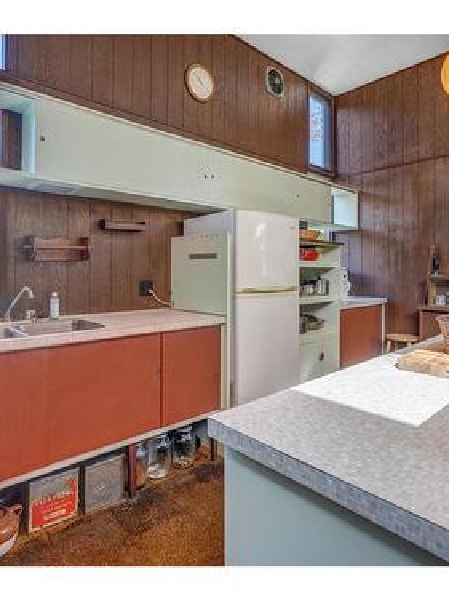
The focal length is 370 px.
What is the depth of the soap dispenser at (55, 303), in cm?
217.2
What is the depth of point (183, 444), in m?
2.375
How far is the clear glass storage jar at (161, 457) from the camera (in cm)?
224.3
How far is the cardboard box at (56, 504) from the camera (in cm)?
178.7
